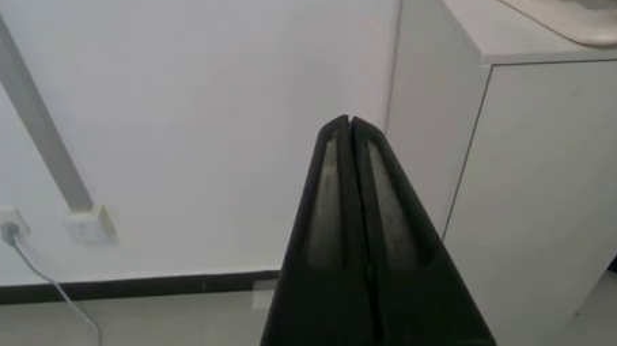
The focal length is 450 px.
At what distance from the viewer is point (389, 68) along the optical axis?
591 millimetres

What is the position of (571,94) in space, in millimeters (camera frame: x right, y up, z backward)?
(203, 61, -339)

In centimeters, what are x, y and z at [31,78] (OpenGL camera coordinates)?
(-35.4, 12.2, -56.3)

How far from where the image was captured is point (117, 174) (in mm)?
680

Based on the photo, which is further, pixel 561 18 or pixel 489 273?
pixel 489 273

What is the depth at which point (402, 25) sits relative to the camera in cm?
52.3

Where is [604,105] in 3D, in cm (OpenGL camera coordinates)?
(23.5, 5.4, -34.9)

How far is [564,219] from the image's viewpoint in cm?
44.8

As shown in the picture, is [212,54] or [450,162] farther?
[212,54]

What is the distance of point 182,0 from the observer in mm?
512

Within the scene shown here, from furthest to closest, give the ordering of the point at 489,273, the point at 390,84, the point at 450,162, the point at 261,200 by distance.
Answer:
1. the point at 261,200
2. the point at 390,84
3. the point at 489,273
4. the point at 450,162

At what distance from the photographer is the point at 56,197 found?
698 mm

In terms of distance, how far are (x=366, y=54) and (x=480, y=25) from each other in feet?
0.795

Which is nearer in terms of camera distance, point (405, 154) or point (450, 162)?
point (450, 162)

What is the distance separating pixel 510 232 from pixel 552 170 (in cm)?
8.7

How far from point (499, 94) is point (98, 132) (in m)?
0.529

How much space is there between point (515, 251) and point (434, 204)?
0.109 m

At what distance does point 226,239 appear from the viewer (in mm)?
799

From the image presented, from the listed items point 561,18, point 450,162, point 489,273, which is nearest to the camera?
point 561,18

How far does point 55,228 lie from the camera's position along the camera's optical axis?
746mm

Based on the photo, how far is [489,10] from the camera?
36.3 cm

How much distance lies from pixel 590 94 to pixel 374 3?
277mm

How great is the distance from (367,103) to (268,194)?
0.227 meters
